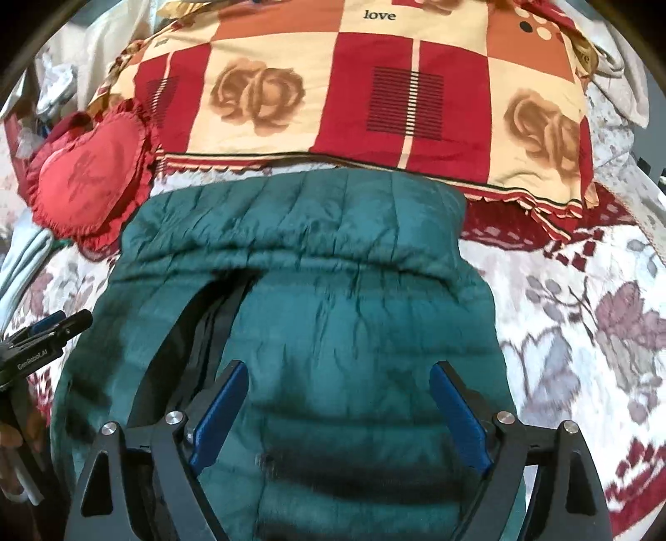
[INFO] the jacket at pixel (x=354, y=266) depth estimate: 207 mm
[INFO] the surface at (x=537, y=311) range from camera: 192 mm
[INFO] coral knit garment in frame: NO
